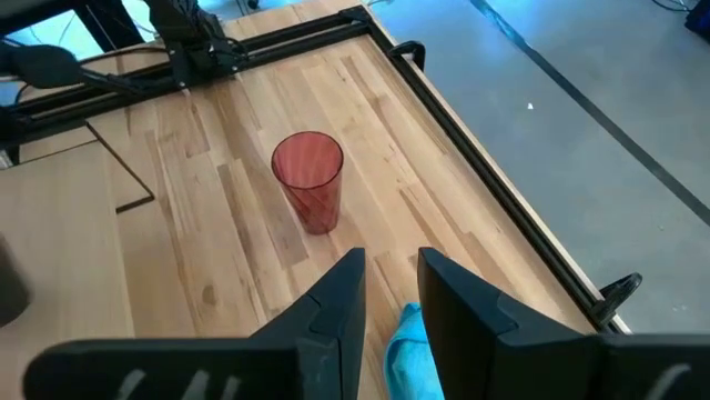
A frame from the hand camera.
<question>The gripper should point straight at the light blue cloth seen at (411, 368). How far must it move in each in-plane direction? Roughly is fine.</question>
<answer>5 centimeters to the right / 28 centimeters down</answer>
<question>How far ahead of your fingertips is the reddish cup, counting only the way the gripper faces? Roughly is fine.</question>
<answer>approx. 39 centimeters</answer>
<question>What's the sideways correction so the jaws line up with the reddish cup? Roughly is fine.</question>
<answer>9 centimeters to the left</answer>
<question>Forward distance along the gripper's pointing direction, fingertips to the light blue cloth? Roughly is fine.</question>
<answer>approx. 24 centimeters</answer>
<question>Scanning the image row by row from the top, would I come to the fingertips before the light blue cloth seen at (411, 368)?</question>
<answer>yes</answer>
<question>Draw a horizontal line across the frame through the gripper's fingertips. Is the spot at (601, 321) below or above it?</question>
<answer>below</answer>
